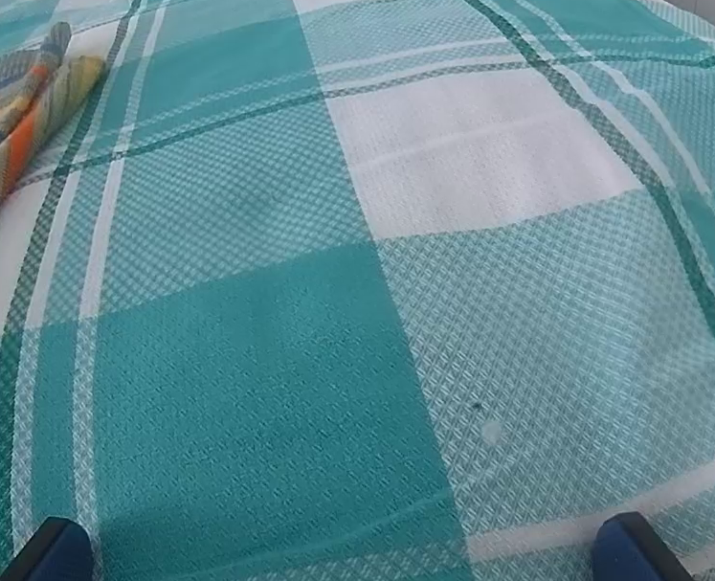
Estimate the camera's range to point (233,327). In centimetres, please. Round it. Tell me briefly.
In camera coordinates, point (233,327) has a depth of 13 centimetres.
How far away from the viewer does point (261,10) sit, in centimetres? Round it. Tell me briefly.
In this image, the depth of point (261,10) is roughly 28 centimetres.
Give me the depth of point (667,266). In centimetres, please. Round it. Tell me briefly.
The distance between the lens and point (667,266) is 12 centimetres.
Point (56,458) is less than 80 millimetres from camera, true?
no
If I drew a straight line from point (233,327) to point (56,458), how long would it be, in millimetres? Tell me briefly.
Going straight from point (233,327) to point (56,458) covers 47 millimetres.
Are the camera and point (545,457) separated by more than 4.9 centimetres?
yes
